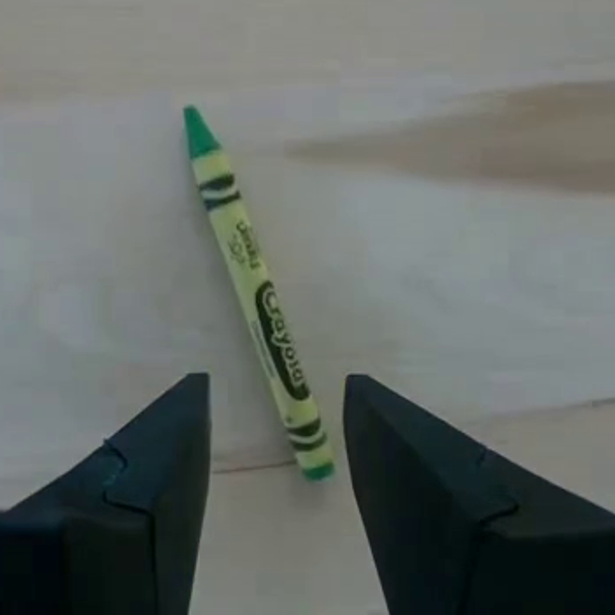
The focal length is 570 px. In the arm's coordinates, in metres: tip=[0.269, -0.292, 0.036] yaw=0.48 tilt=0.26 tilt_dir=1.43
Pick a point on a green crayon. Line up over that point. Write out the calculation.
Green crayon: pixel (258, 288)
Spot straight below the gripper: (258, 369)
Gap right in the picture ~ 0.000 m
Gap up in the picture ~ 0.019 m
Picture right, in the arm's axes = (cos(yaw), sin(yaw)) = (cos(0.48), sin(0.48)) = (0.887, 0.462)
Picture up, in the arm's axes = (-sin(yaw), cos(yaw)) = (-0.462, 0.887)
Move = gap right * picture right + gap up * picture up = 0.000 * (0.887, 0.462) + 0.019 * (-0.462, 0.887) = (-0.009, 0.017) m
New position = tip + move = (0.269, -0.292) + (-0.009, 0.017) = (0.260, -0.275) m
Length of the move = sqrt((-0.009)**2 + 0.017**2) = 0.019 m
Lined up to begin with (within 0.02 m)? 0.019 < 0.02, so yes
